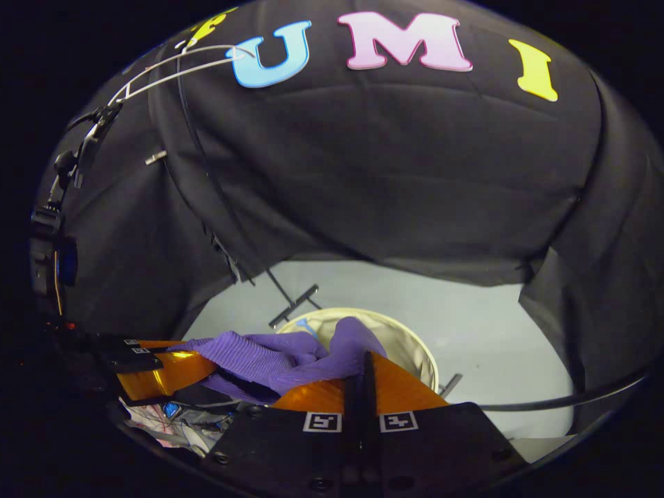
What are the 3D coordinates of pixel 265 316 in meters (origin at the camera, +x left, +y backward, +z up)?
(0.348, -1.061, -0.389)

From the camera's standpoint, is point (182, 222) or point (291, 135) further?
point (182, 222)

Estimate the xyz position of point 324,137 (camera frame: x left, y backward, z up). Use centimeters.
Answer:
(3.7, -66.1, 42.3)

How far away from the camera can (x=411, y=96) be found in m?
0.465

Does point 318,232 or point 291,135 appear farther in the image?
point 318,232

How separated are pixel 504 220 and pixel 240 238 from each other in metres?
1.252

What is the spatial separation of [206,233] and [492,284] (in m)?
1.556

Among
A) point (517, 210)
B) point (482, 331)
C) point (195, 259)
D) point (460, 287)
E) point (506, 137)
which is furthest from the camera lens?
point (195, 259)

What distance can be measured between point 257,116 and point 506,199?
3.226 feet

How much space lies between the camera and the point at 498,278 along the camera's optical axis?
89.2 centimetres

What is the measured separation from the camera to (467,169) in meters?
0.602

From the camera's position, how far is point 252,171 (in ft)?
2.691

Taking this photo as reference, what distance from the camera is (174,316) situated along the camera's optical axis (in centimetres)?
110.5

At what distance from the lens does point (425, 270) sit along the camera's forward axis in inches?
39.88

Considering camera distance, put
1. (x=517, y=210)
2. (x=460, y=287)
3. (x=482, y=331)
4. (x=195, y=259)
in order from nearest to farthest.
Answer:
(x=517, y=210)
(x=482, y=331)
(x=460, y=287)
(x=195, y=259)

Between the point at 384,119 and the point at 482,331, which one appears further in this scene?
the point at 482,331

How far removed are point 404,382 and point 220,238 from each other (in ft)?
3.885

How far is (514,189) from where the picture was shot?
584 mm

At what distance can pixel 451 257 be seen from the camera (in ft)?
3.102

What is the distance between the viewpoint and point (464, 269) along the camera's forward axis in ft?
3.108

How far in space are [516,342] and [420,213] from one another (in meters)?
0.807

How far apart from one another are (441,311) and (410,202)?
575 mm

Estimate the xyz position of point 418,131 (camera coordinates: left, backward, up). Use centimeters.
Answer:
(-25.4, -55.4, 41.6)
